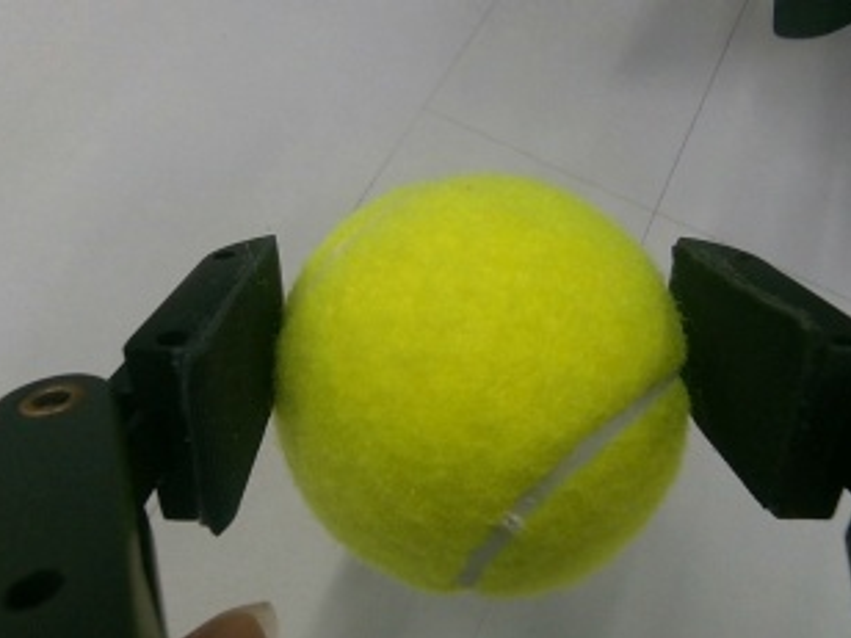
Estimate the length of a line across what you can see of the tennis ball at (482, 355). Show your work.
Physical size ≈ 5.3 cm
Edges: (482, 175), (482, 589)
Size in the image = 589 − 175 = 414 px
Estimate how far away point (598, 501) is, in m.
0.07
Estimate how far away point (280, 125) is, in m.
0.22
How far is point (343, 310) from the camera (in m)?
0.07
